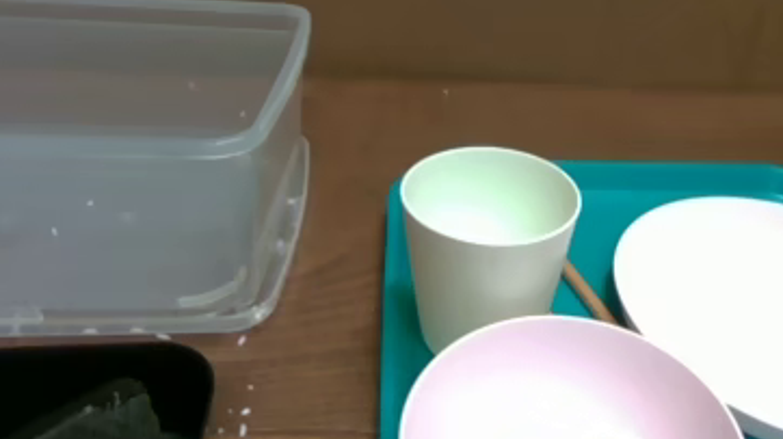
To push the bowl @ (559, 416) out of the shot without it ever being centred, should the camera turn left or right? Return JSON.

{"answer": "left"}

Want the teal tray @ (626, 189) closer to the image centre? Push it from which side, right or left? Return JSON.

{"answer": "right"}

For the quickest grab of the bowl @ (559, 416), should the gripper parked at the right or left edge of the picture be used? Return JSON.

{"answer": "right"}

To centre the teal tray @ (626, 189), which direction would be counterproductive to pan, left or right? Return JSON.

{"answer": "left"}

